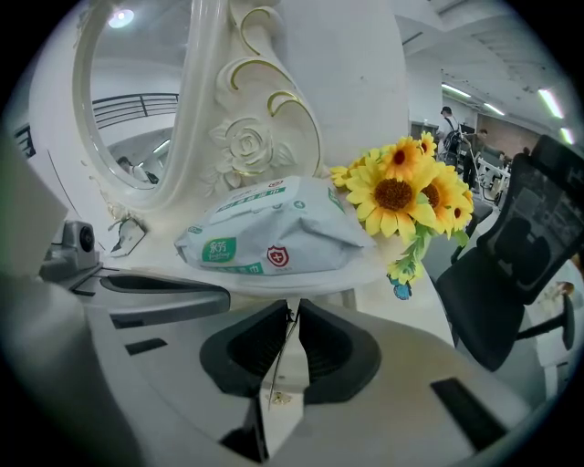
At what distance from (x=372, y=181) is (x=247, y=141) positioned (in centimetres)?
14.0

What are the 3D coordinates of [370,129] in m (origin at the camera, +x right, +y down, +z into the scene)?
(0.111, -0.150, 0.157)

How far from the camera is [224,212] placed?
12.6 cm

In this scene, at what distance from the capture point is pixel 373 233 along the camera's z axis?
11.1cm

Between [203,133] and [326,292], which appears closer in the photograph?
[326,292]

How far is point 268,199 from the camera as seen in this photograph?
108 mm

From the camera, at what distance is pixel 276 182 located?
13.7 cm

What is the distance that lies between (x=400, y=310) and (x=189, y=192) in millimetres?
374

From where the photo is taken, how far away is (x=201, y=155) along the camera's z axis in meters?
0.161

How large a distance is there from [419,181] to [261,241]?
13.6cm

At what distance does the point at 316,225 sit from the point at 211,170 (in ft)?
0.615

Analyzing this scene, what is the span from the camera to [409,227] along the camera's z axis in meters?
0.091

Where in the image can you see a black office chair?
(511, 265)

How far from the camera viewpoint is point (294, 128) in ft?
0.456

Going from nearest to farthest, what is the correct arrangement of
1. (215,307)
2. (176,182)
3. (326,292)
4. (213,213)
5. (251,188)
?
(215,307), (326,292), (213,213), (251,188), (176,182)

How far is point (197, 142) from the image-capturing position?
0.469 ft

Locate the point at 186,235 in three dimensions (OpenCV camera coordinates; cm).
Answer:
(-10.7, 0.3, 11.7)

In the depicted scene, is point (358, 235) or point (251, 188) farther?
point (251, 188)
